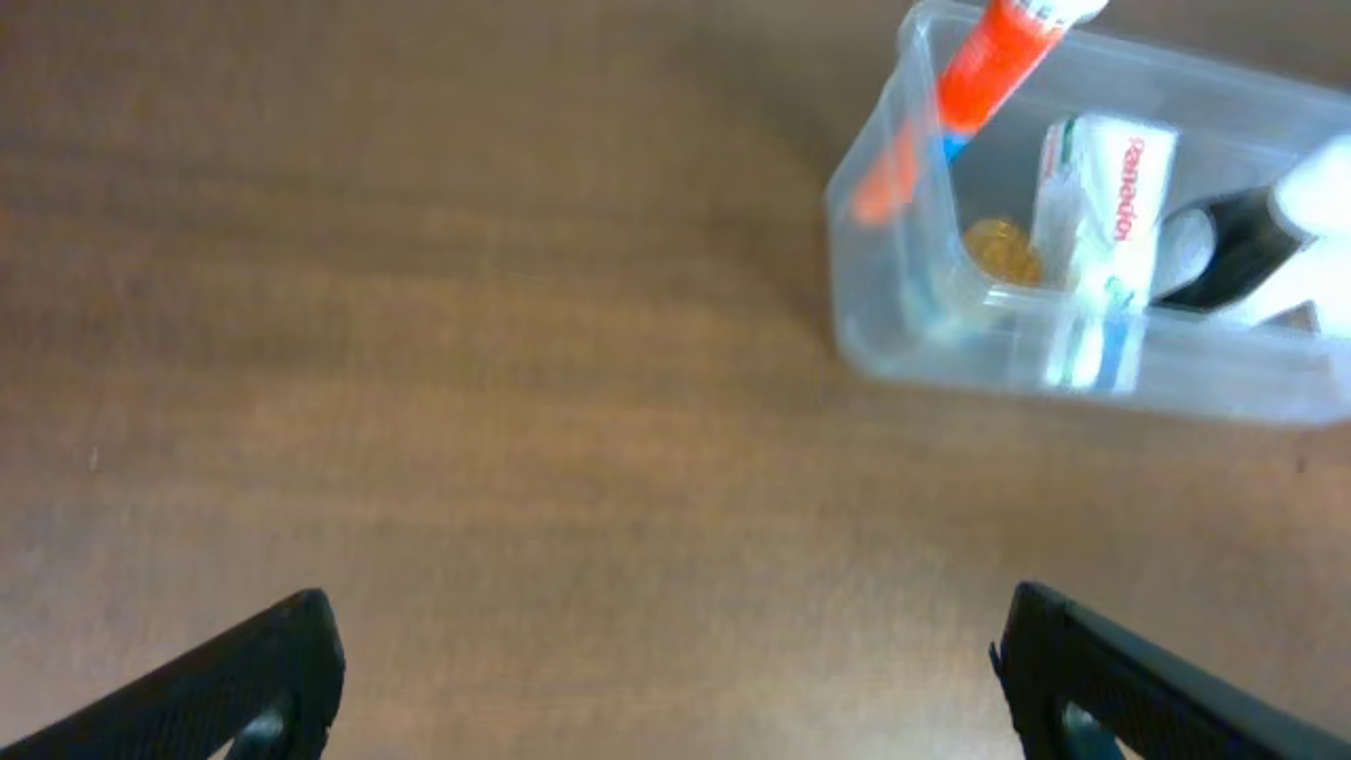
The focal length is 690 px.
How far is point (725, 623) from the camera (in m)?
0.261
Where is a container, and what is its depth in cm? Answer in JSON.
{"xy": [940, 326], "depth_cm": 25.4}
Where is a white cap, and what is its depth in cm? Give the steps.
Position in the image: (1311, 193)
Endpoints: (1310, 155), (1310, 235)
Apparent span = 235 - 155 = 80 px
True span: about 3.3 cm
Distance = focal length * true span / apparent span = 690 * 3.3 / 80 = 28.5 cm
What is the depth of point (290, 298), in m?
0.266
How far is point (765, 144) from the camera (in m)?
0.349
